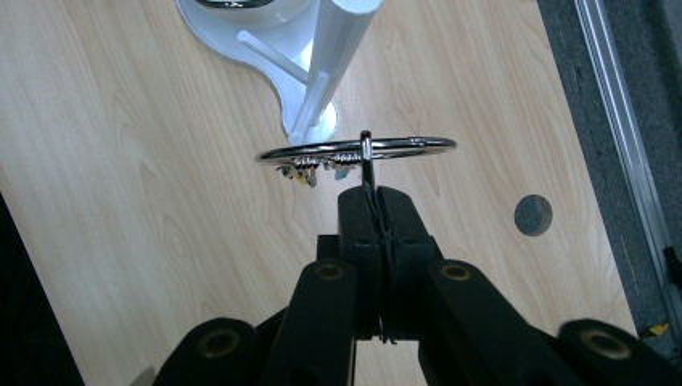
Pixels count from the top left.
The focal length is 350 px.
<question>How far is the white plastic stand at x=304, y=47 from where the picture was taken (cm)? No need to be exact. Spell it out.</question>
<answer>Thirty-six centimetres</answer>
